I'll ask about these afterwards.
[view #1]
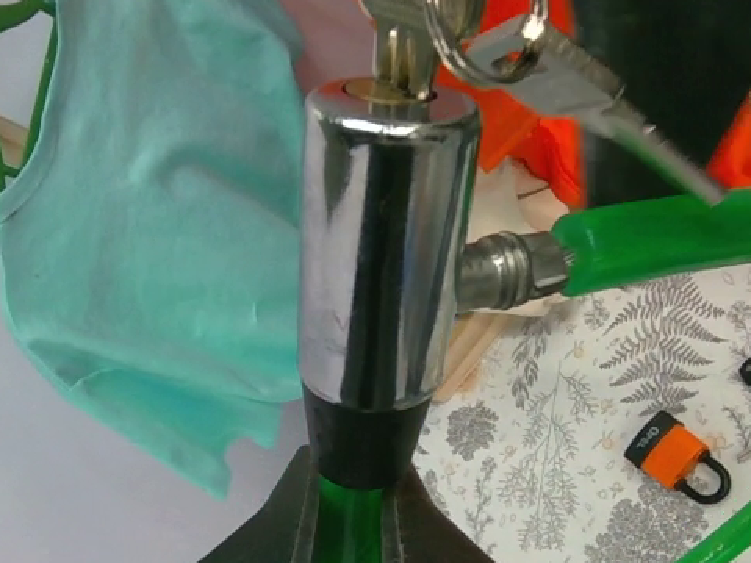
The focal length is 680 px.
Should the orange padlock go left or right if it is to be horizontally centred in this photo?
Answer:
left
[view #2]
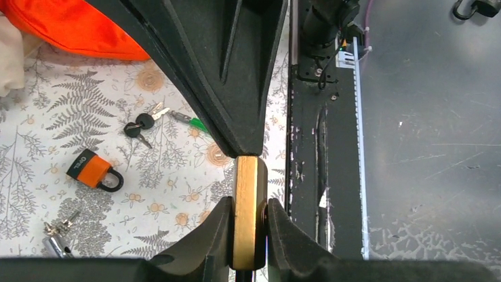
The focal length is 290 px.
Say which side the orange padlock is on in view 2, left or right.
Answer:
left
